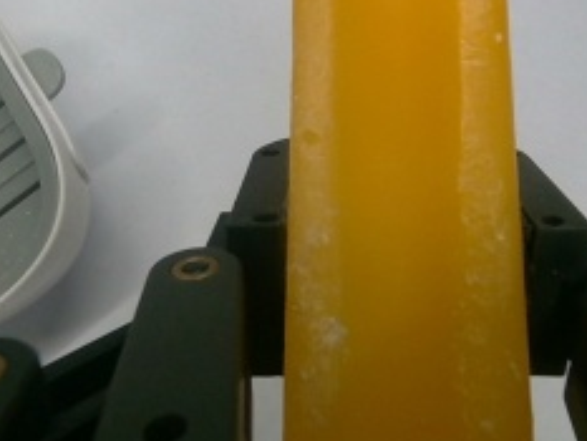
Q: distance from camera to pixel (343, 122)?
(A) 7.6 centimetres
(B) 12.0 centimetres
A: A
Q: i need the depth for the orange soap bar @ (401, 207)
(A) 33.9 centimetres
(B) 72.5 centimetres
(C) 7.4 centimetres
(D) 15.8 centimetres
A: C
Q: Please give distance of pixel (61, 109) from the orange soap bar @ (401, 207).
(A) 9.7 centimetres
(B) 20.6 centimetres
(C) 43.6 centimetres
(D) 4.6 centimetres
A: B
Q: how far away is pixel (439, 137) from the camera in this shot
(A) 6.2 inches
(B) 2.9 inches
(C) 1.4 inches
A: B
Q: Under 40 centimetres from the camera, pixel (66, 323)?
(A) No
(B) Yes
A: B
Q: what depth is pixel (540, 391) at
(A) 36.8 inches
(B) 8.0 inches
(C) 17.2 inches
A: B
